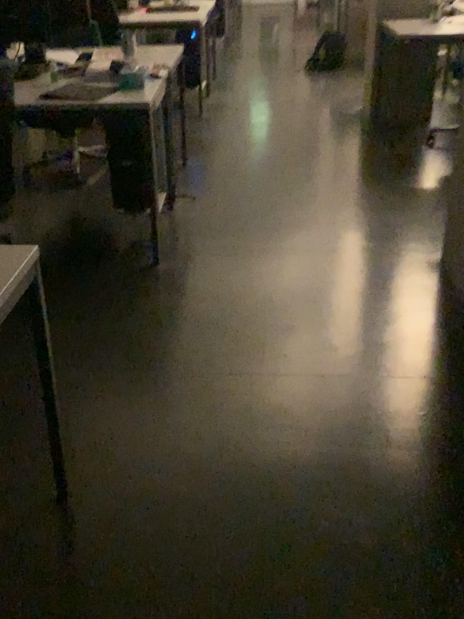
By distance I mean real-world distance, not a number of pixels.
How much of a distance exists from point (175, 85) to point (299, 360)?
1.88m

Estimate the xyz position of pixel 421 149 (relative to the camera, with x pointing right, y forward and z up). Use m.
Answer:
(1.19, 4.87, 1.00)

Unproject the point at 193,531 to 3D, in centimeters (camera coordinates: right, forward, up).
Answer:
(-10, 194, -57)

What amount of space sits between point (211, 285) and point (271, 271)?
0.30 m

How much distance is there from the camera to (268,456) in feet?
7.26

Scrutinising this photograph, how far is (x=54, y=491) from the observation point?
81.8 inches

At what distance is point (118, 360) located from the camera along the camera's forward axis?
272 centimetres

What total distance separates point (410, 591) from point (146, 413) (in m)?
0.99

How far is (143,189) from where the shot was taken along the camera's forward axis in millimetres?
3568

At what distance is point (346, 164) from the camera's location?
15.7 ft

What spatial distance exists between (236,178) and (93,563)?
3.09 metres

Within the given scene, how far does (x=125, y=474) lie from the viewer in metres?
2.15

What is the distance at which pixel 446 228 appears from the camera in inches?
149

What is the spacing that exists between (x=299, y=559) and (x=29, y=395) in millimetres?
1121

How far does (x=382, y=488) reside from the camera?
2088mm

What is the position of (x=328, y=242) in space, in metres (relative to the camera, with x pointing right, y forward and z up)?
(0.46, 3.68, 0.32)

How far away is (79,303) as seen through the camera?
3.13m

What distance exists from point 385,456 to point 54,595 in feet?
3.30
